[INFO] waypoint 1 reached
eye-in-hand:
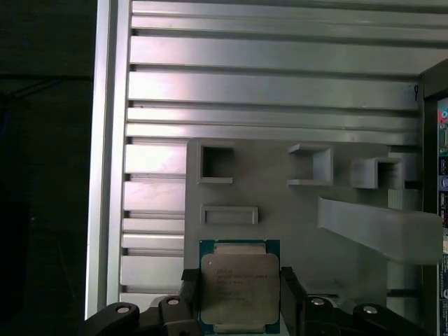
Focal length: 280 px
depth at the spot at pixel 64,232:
112.6 cm.
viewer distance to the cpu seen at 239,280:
14.9 cm.
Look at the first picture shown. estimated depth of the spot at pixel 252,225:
29.3 cm.
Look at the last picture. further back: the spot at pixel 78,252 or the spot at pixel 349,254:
The spot at pixel 78,252.
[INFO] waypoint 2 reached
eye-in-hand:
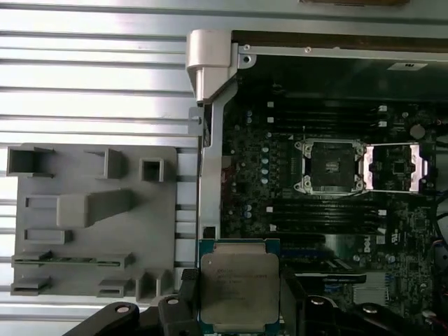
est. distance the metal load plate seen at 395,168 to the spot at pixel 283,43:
25.8 cm.
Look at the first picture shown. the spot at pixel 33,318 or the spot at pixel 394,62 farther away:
The spot at pixel 33,318.
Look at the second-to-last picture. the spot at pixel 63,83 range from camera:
114.3 cm.
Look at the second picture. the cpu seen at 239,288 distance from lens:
14.9 cm.
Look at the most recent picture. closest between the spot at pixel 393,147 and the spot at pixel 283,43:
The spot at pixel 283,43.
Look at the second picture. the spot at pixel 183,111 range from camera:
39.3 cm.
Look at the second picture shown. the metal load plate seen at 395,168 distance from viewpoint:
37.2 cm.
